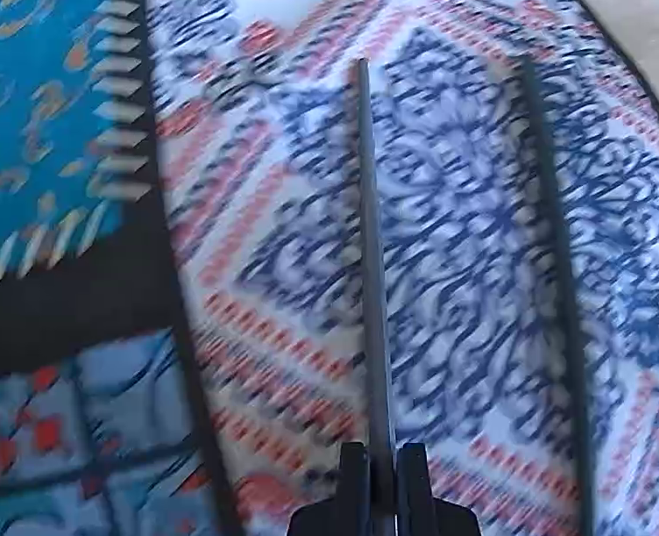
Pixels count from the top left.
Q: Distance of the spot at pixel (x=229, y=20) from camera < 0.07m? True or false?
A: False.
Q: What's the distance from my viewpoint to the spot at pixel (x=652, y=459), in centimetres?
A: 12.7cm.
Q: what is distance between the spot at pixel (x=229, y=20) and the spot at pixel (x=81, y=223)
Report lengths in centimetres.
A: 8.4cm.
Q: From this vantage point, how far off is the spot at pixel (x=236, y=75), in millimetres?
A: 160mm.
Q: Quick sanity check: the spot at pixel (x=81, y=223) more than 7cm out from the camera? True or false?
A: True.
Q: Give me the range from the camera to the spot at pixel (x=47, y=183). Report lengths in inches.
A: 5.7in.
